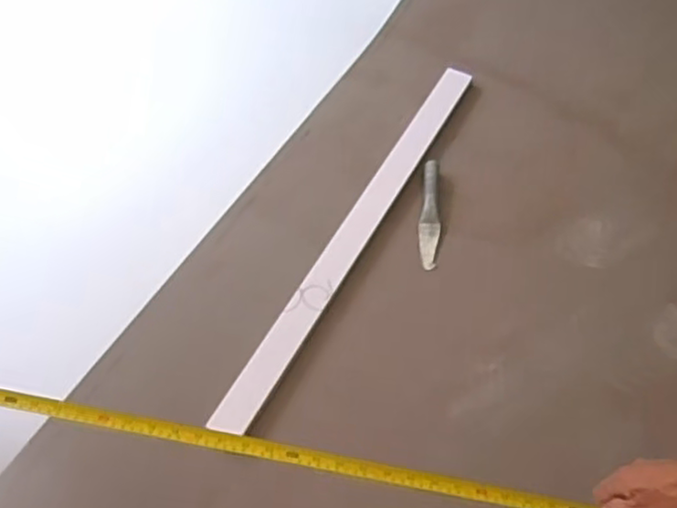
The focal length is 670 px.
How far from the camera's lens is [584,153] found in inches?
51.71

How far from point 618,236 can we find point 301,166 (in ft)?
1.80

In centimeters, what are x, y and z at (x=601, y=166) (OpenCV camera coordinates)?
(51.5, -17.1, 130.3)

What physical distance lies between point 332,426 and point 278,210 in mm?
384

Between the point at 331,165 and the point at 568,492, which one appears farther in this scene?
the point at 331,165

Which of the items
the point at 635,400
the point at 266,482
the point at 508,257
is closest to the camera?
the point at 266,482

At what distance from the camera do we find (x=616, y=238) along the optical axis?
43.69 inches

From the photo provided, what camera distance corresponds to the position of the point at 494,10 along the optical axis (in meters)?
1.47

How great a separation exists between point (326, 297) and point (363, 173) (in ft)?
0.91

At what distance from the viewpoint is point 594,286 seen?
1.06 metres

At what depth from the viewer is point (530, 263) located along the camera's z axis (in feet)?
3.54

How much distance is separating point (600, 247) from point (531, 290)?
0.497ft

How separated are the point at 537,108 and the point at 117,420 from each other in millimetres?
1014

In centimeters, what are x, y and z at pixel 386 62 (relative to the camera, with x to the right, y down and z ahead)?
(9.3, -37.4, 130.1)

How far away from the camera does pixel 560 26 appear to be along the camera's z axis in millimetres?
1518

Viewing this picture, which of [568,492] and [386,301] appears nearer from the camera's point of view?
[568,492]

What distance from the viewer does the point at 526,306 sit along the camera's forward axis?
1039 mm

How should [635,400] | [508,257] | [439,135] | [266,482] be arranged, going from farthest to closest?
1. [439,135]
2. [508,257]
3. [635,400]
4. [266,482]

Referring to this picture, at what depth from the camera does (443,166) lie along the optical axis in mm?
1181

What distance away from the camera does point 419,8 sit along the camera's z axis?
4.519ft

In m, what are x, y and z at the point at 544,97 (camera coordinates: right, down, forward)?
(0.416, -0.317, 1.346)

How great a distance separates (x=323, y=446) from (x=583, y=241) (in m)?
0.55
